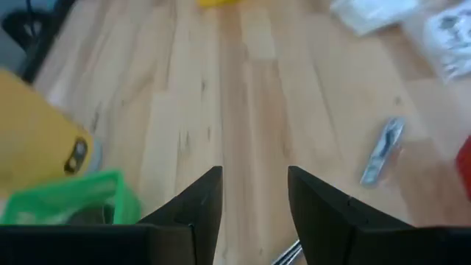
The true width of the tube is 16 mm.
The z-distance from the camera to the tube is 229 mm.
